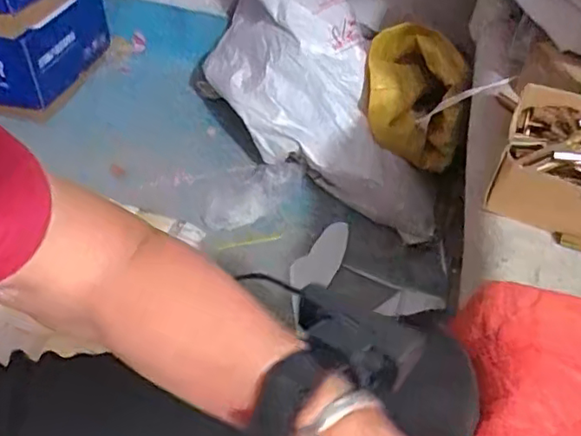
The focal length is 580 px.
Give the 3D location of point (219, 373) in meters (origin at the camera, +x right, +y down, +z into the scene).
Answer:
(-0.035, 0.079, 0.304)

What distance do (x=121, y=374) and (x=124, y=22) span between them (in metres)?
1.175

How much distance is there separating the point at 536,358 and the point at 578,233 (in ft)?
0.550

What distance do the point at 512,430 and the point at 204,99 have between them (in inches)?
43.60

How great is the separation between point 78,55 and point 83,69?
0.105 ft

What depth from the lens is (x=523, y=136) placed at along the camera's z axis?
589mm

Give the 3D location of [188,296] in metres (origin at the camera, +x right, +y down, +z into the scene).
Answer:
(-0.055, 0.042, 0.327)

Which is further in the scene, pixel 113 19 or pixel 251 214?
pixel 113 19

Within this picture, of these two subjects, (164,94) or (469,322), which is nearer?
(469,322)

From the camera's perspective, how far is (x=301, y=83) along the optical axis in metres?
1.070

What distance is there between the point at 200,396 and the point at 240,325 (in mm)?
45

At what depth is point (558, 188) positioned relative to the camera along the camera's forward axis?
0.515 metres

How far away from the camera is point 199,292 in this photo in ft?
1.082

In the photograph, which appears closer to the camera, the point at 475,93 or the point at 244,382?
the point at 244,382

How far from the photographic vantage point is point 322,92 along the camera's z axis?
3.490ft

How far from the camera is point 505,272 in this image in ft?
1.679

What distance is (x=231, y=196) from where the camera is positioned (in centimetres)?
121.3

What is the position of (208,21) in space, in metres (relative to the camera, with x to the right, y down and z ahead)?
(-0.185, -0.449, 1.343)

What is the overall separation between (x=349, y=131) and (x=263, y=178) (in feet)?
0.675

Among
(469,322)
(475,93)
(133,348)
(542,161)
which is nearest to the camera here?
(133,348)

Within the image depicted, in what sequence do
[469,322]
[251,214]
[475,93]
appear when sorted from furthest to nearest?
[251,214] → [475,93] → [469,322]

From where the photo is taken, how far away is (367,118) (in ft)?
3.511

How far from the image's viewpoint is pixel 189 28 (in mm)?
1376
